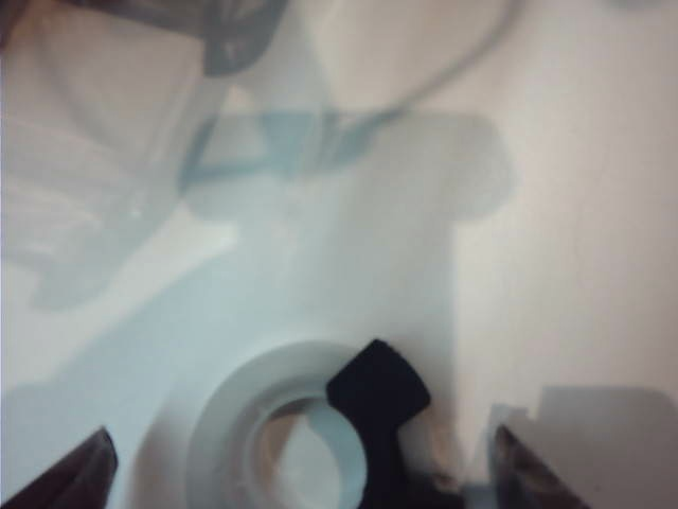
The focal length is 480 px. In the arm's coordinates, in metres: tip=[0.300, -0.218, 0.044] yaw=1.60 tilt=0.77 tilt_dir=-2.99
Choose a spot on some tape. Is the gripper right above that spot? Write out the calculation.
Tape: at (291, 435)
Where the gripper would land: (313, 440)
Error right in the picture ≈ -0.005 m
Error up in the picture ≈ 0.001 m
Picture right, in the arm's axes = (cos(yaw), sin(yaw)) = (cos(1.60), sin(1.60)) = (-0.029, 1.000)
Picture up, in the arm's axes = (-sin(yaw), cos(yaw)) = (-1.000, -0.029)
Move = error right × picture right + error up × picture up = -0.005 × (-0.029, 1.000) + 0.001 × (-1.000, -0.029) = (-0.001, -0.005) m
New position = tip + move = (0.300, -0.218) + (-0.001, -0.005) = (0.299, -0.223) m
Distance to move = √((-0.001)² + (-0.005)²) = 0.005 m
Lined up (within 0.02 m)? 0.005 < 0.02, so yes
